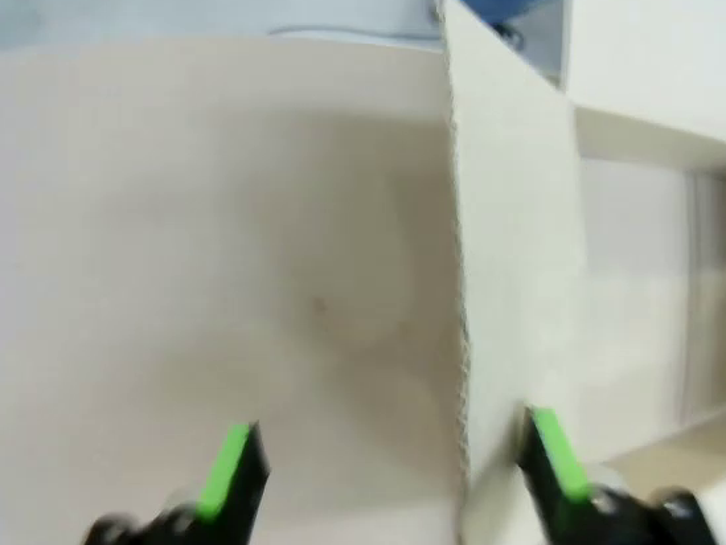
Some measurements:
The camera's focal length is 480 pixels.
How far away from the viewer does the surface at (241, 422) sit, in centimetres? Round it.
Depth: 27 centimetres.
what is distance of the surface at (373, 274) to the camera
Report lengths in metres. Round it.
The camera is 0.29 metres from the surface at (373, 274).
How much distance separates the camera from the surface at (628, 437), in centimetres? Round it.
35 centimetres from the camera.
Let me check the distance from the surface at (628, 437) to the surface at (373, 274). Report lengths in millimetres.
Straight line: 266 millimetres.
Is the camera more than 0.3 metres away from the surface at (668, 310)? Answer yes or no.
Yes.
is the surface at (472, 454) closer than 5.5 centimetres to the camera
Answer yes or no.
No.
